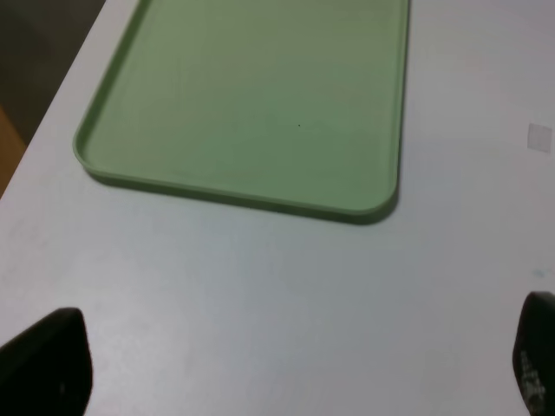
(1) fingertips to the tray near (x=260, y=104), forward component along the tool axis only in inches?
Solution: 13.8 inches
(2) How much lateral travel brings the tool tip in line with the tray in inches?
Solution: 0.8 inches left
